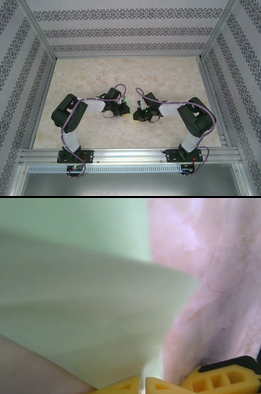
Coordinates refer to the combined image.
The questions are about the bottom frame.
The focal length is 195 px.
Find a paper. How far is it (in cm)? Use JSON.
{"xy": [77, 303], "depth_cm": 6.0}
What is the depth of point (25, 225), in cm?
4.4
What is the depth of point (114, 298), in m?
0.070
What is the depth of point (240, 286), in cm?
15.3
